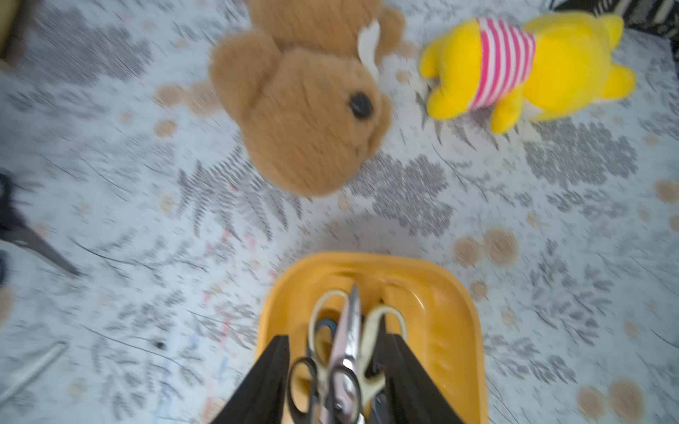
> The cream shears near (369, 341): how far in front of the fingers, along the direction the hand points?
7.0 centimetres along the approach axis.
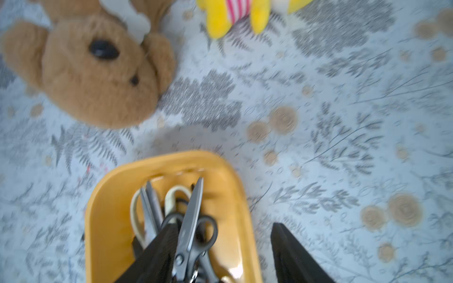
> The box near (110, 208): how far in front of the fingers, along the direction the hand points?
6.6 centimetres along the approach axis.
